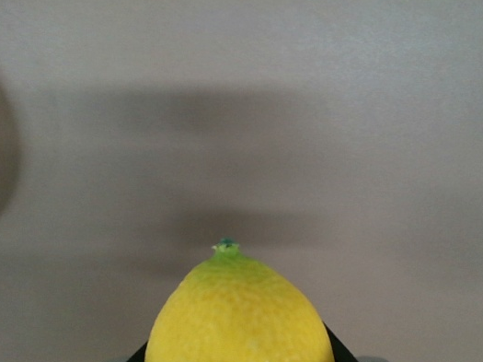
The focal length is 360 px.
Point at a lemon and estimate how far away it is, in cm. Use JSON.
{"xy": [238, 349], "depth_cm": 9.7}
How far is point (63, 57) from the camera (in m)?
0.26
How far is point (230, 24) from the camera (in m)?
0.25
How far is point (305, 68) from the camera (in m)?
0.26
